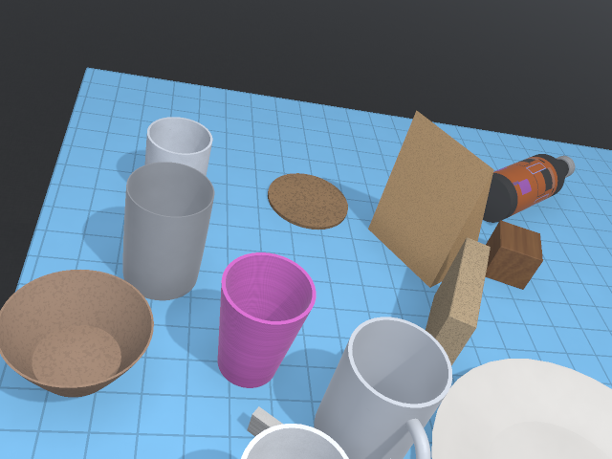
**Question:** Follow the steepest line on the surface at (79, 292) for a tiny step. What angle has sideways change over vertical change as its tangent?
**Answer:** 26 deg

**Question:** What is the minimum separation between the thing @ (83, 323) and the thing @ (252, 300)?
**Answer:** 5 centimetres

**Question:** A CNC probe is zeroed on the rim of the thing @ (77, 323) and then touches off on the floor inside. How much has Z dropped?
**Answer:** 4 centimetres

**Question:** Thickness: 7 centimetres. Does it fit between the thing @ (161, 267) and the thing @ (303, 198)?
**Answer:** Yep

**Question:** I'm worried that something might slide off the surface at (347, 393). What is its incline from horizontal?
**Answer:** 90 deg

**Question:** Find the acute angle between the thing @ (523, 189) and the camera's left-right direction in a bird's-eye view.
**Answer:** 39 deg

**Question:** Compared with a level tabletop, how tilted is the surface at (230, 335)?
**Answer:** 83 deg

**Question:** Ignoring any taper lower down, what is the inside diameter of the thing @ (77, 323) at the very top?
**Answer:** 11 centimetres

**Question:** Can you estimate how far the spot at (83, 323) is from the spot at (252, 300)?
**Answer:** 14 centimetres

